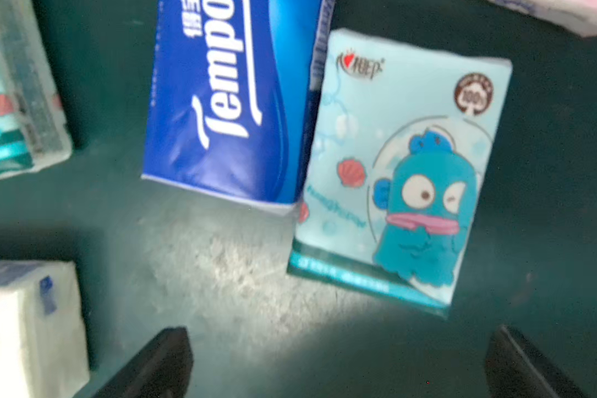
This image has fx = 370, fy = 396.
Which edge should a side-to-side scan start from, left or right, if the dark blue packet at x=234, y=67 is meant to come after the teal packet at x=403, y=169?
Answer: Right.
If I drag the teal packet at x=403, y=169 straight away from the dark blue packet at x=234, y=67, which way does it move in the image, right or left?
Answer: Right.
